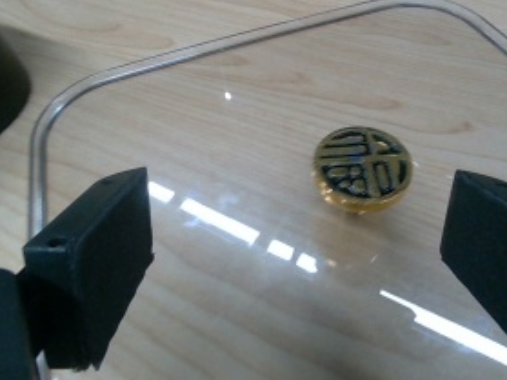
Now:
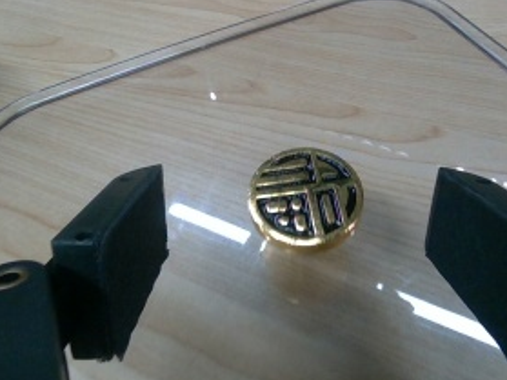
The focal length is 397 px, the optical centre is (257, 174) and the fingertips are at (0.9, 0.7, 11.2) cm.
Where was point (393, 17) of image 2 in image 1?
[429, 24]
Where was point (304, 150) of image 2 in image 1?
[360, 128]
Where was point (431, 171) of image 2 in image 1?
[461, 161]
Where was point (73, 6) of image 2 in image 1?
out of view
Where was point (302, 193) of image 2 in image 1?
[360, 162]
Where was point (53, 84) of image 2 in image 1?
[117, 65]
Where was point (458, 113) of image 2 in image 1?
[487, 111]
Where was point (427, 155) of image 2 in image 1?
[459, 145]
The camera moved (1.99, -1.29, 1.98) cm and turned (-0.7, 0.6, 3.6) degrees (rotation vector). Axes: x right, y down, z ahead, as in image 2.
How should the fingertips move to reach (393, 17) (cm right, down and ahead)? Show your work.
In image 1: (429, 24)
Lens distortion: small
Without the rotation = (429, 24) rotated by (0.7, -0.6, -3.6) degrees = (415, 9)
Disparity in x = 415 − 393 = 22 px
Pixels from centre = 415 − 257 = 158 px
Depth = (focal length × move right − pixels from centre × move ahead) / disparity = (397 × 1.99 − 158 × 1.98) / 22 = (790.03 − 312.84) / 22 = 477.19 / 22 = 21.7 cm
Right of the camera = (x − centre x) × depth / focal length = (393 − 257) × 21.7 / 397 = 7.4 cm
Down from the camera = (y − centre y) × depth / focal length = (17 − 174) × 21.7 / 397 = -8.6 cm
From the fingertips = (right, down, depth) − fingertips = (7.4, -8.6, 21.7) − (0.9, 0.7, 11.2) = (6.5, -9.3, 10.5) cm
Between the fingers? no
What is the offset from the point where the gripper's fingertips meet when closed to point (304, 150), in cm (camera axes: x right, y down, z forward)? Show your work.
In image 1: (360, 128)
Lens distortion: small
Without the rotation = (360, 128) rotated by (0.7, -0.6, -3.6) degrees = (353, 117)
Disparity in x = 353 − 304 = 49 px
Pixels from centre = 353 − 257 = 96 px
Depth = (focal length × move right − pixels from centre × move ahead) / disparity = (397 × 1.99 − 96 × 1.98) / 49 = (790.03 − 190.08) / 49 = 599.95 / 49 = 12.2 cm
Right of the camera = (x − centre x) × depth / focal length = (304 − 257) × 12.2 / 397 = 1.4 cm
Down from the camera = (y − centre y) × depth / focal length = (150 − 174) × 12.2 / 397 = -0.7 cm
From the fingertips = (right, down, depth) − fingertips = (1.4, -0.7, 12.2) − (0.9, 0.7, 11.2) = (0.5, -1.4, 1.0) cm
Between the fingers? maybe
